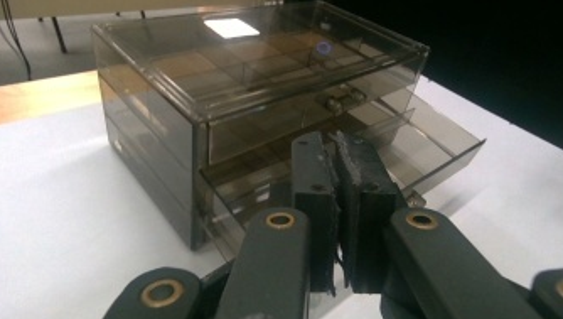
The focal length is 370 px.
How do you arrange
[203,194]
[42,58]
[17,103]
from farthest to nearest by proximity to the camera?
[42,58]
[17,103]
[203,194]

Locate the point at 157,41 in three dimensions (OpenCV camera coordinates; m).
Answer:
(-0.088, -0.084, 0.262)

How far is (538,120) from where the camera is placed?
0.87 meters

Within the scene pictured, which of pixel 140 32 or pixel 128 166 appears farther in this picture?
pixel 128 166

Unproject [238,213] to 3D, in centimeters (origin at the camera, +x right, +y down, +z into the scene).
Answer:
(-2.3, 2.9, 19.5)

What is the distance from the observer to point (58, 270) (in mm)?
222

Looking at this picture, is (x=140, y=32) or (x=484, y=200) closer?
(x=140, y=32)

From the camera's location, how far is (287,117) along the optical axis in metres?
0.23

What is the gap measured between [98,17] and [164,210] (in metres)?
2.18

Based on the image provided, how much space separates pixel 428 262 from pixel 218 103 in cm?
15.2

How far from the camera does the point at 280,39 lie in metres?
0.34

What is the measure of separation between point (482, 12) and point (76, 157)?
979 mm

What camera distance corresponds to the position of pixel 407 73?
1.000 feet

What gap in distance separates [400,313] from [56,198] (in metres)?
0.26

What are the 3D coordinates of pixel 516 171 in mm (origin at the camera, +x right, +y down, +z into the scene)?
(249, 12, 379)

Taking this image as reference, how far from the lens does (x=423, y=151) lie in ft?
1.08

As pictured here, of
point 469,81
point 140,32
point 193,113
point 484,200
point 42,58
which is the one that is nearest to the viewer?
point 193,113

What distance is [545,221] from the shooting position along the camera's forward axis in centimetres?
32.2

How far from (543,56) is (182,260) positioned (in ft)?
3.08

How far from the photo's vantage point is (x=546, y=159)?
405 mm

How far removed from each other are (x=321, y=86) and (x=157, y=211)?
0.15m

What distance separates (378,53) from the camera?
1.055ft

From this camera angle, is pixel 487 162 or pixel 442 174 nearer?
pixel 442 174
